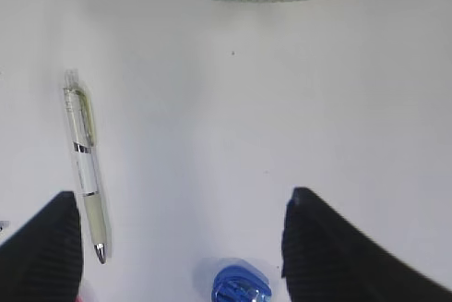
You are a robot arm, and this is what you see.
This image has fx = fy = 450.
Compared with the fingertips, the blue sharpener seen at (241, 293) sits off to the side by 4.7 centimetres to the right.
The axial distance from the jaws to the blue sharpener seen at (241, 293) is 14.2 centimetres.
